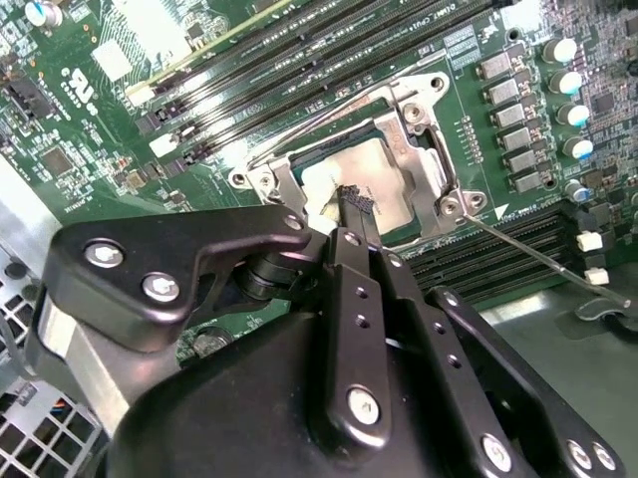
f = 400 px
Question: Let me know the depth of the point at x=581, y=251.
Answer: 17.1 centimetres

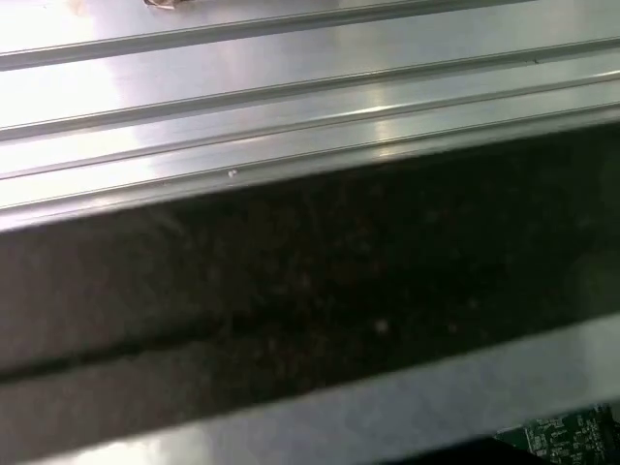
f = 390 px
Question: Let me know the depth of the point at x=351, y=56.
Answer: 20.4 centimetres

